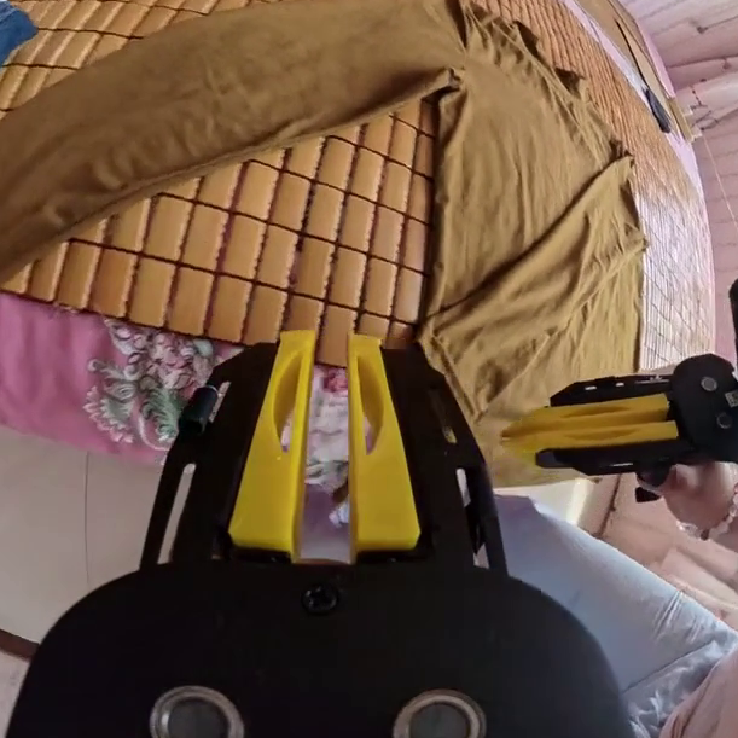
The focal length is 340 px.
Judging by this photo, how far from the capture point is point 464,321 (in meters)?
0.321

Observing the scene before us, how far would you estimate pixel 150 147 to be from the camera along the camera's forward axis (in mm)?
175

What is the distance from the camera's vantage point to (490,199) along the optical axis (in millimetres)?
326

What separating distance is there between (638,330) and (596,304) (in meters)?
0.213

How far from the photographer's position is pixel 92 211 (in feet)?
0.543

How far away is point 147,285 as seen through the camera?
0.195 meters

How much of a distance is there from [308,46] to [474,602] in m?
0.366

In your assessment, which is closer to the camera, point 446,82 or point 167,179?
point 167,179

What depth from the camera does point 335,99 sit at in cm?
23.0

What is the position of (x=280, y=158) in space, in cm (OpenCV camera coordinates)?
(-6.6, -16.1, 22.4)

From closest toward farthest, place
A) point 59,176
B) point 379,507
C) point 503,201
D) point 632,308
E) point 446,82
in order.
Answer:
1. point 379,507
2. point 59,176
3. point 446,82
4. point 503,201
5. point 632,308

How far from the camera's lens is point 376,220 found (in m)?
0.267

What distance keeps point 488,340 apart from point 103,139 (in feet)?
1.294

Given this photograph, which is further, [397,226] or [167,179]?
[397,226]

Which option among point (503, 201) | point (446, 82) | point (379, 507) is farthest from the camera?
point (503, 201)

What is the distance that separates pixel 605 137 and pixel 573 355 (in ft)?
1.436

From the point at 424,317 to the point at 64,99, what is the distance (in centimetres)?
35.8

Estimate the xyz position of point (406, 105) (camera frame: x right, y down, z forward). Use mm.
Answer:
(42, -246, 262)

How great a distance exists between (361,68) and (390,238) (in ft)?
0.554

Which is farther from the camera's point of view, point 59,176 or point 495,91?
point 495,91

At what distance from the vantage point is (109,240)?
178mm

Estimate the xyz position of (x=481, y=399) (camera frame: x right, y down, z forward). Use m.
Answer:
(0.123, 0.034, 0.364)

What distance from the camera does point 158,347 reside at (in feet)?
0.678
